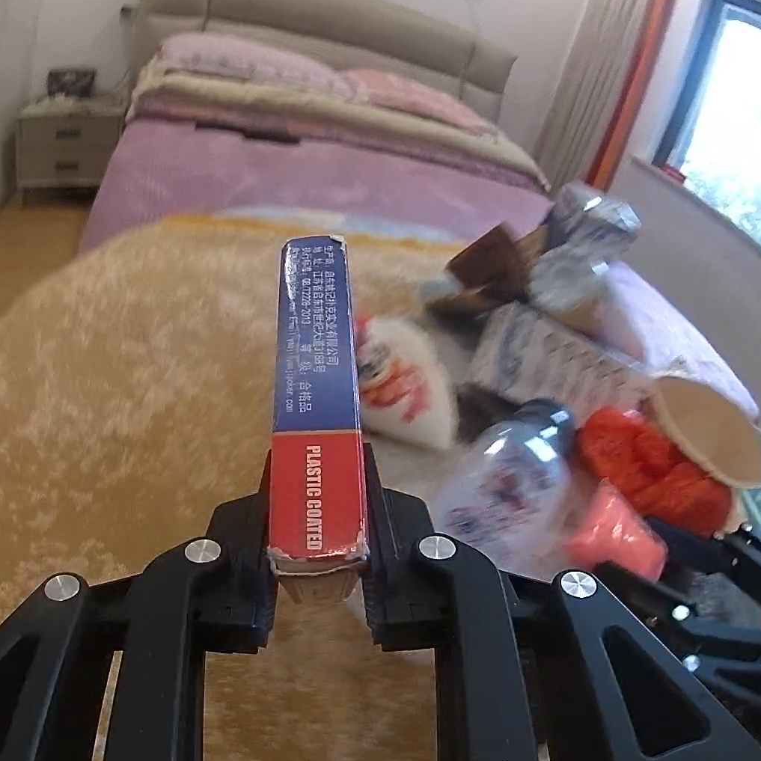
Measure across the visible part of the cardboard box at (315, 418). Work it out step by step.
Physical size ~ 1.7 cm
Edge pixels: (274, 418), (358, 418)
Size in pixels = 358 - 274 = 84 px
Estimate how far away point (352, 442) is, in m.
0.086
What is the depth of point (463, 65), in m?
1.996
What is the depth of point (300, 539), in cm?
7.6
